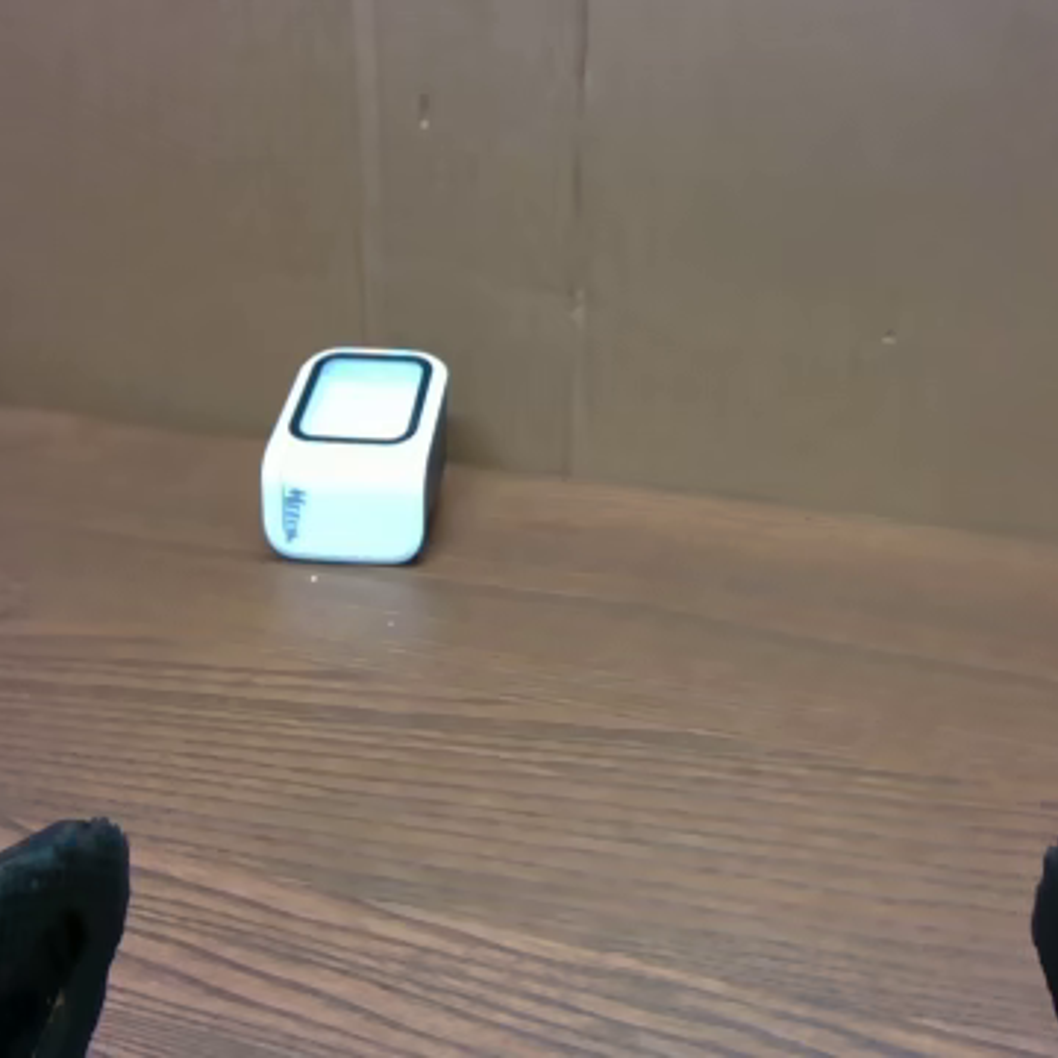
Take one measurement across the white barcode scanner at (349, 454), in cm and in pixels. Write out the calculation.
Actual span ≈ 9.6 cm
Edge pixels: (266, 450), (442, 460)
Apparent span = √((442 - 266)² + (460 - 450)²) = 176 px
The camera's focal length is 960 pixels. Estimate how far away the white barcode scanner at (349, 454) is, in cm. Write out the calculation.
Distance = focal length · actual span / apparent span = 960 · 9.6 / 176 = 52.4 cm
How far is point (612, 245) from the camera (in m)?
0.59
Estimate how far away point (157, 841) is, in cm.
34.1
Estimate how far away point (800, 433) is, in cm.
61.3
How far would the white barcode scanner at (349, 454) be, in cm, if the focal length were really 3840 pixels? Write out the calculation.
Distance = focal length · actual span / apparent span = 3840 · 9.6 / 176 = 209.5 cm
